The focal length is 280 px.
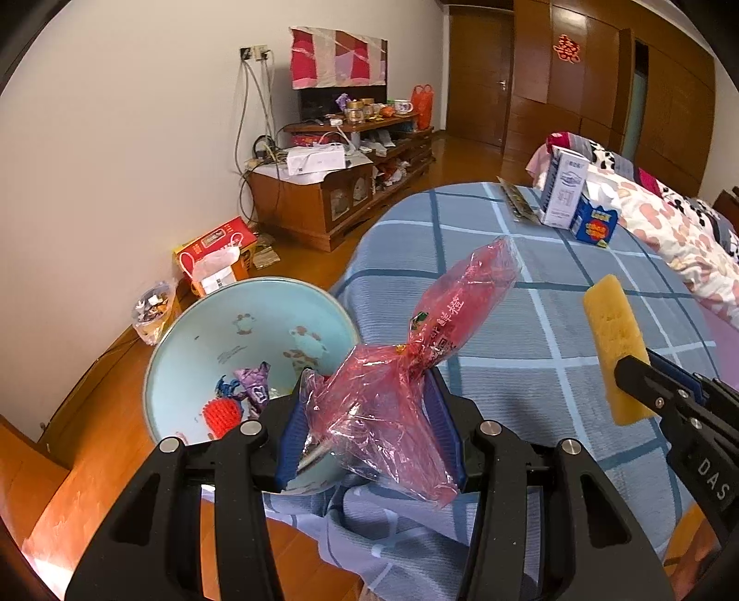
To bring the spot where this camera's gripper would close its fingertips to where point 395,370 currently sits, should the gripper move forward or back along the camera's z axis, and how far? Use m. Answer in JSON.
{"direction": "back", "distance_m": 0.025}

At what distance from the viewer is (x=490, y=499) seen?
5.0 centimetres

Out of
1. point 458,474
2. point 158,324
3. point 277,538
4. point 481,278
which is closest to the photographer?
point 458,474

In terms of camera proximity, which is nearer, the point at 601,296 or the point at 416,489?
the point at 416,489

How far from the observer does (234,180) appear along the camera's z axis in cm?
119.8

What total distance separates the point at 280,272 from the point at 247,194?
0.47 metres

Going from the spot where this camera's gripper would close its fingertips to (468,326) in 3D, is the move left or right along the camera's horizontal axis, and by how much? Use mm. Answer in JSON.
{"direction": "right", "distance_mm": 43}

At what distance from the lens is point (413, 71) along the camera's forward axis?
2216 millimetres

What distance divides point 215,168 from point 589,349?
1432 mm

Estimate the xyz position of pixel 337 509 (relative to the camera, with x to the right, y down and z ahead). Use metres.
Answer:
(-0.037, 0.231, 0.260)

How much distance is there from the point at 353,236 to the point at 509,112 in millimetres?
2699

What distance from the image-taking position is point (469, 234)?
0.35 m

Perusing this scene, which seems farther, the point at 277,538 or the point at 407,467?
the point at 277,538

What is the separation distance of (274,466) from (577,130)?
3.59 meters

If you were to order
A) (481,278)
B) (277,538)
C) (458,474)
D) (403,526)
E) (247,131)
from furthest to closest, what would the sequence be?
1. (247,131)
2. (277,538)
3. (403,526)
4. (481,278)
5. (458,474)

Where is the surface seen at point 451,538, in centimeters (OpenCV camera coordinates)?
(5.8, 16.7, 14.7)

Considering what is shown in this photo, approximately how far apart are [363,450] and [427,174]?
7.831ft

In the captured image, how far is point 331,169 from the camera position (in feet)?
3.48

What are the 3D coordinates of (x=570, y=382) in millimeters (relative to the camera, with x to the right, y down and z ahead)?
(173, 67, 196)

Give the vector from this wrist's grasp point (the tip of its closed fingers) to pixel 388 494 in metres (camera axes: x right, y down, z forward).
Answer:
(0.013, 0.104, 0.044)

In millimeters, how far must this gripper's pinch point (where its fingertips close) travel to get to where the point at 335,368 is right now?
220

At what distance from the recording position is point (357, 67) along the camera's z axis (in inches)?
50.63

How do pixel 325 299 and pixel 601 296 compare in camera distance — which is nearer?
pixel 601 296

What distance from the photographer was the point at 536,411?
0.18 meters

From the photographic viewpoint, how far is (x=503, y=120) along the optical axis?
110.57 inches

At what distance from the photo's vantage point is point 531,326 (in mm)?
242

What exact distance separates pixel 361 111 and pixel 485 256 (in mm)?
1457
